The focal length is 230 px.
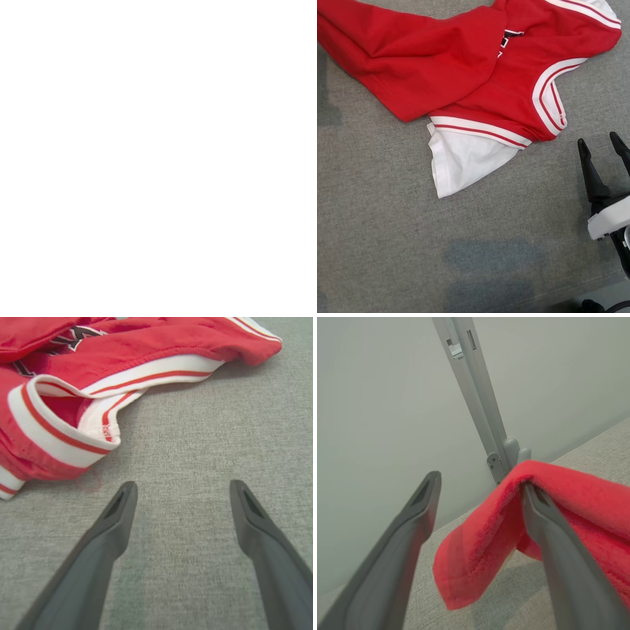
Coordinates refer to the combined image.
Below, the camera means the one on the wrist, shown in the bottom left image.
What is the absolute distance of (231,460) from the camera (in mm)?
128

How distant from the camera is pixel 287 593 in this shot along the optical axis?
0.06m

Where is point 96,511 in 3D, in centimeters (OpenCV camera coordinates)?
(-3.0, 1.9, 12.0)

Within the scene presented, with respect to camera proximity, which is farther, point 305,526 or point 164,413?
point 164,413

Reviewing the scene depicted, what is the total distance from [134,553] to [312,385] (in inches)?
6.72

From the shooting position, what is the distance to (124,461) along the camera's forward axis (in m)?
0.14

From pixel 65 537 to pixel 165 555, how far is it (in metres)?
0.05

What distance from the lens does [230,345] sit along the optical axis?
15.8cm

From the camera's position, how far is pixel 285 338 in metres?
0.21

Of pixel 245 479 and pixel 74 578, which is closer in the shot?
pixel 74 578

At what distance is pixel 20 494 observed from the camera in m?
0.13

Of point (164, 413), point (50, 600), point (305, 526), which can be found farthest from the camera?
point (164, 413)

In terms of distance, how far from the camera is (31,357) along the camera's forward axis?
164 mm

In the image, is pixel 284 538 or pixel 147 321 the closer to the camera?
pixel 284 538

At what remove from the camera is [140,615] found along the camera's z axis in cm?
9.3

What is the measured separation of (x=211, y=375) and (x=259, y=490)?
0.11 metres

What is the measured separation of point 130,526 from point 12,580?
0.197ft

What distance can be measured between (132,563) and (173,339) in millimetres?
146

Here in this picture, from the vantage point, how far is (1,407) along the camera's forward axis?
11.2 centimetres

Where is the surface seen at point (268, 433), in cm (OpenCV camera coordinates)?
(6.9, -2.5, 13.7)

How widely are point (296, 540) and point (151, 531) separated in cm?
6.6

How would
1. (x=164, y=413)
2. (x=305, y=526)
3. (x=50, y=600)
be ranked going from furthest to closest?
(x=164, y=413)
(x=305, y=526)
(x=50, y=600)

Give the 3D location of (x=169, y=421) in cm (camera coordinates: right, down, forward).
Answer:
(0.9, -3.4, 15.2)
